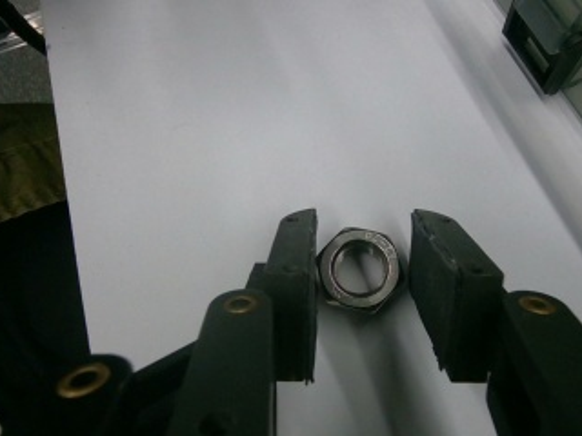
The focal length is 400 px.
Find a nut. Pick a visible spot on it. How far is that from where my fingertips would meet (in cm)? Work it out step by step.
Where the fingertips would meet: pixel (361, 240), depth ≈ 11.2 cm
Nut: pixel (359, 244), depth ≈ 9.6 cm
Ahead = object depth - fingertip depth = 9.6 - 11.2 = -1.6 cm
Right of the fingertips ≈ -0.2 cm
Down from the fingertips ≈ 0.0 cm
Total distance = √(ahead² + right² + down²) = √((-1.6)² + (-0.2)² + 0.0²) = 1.6 cm
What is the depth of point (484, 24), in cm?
13.6
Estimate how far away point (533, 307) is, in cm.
6.4
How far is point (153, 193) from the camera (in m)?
0.128
